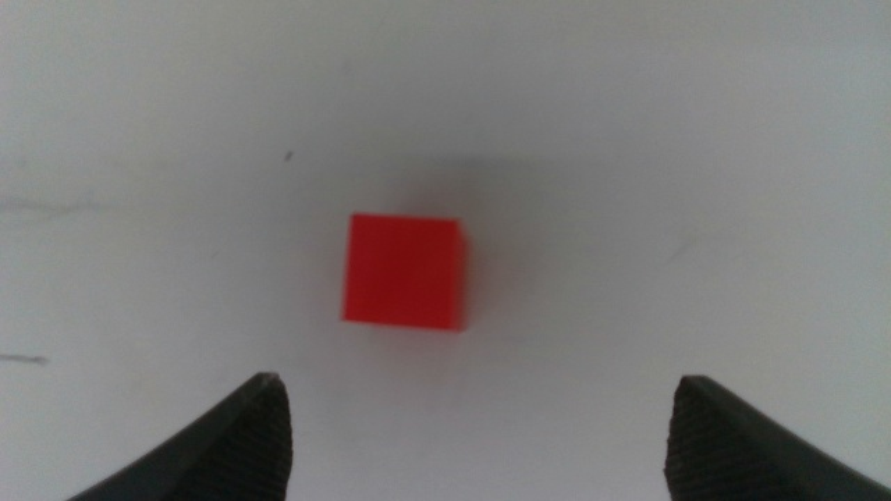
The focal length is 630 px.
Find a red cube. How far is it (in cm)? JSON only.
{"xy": [407, 252], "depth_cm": 25.3}
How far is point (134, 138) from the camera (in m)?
0.35
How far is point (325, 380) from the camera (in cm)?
32.4
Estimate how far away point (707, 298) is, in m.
0.31
